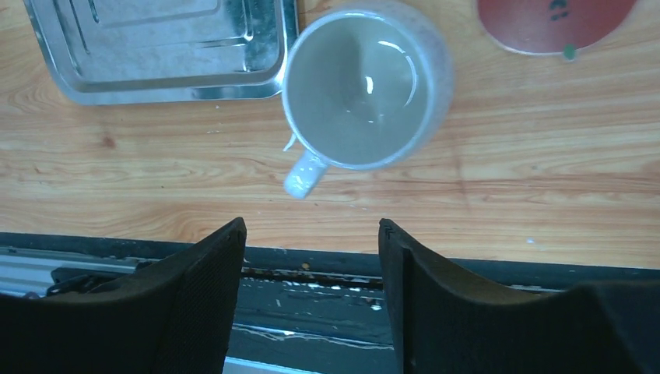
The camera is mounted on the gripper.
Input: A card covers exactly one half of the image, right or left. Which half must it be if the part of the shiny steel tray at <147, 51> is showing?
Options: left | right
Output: right
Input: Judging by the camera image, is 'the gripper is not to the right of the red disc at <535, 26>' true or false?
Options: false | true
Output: true
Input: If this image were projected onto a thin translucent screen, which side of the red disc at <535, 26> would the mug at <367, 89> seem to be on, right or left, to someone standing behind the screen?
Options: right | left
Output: right
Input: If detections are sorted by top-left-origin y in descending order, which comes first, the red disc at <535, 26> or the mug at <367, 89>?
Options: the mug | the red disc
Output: the mug
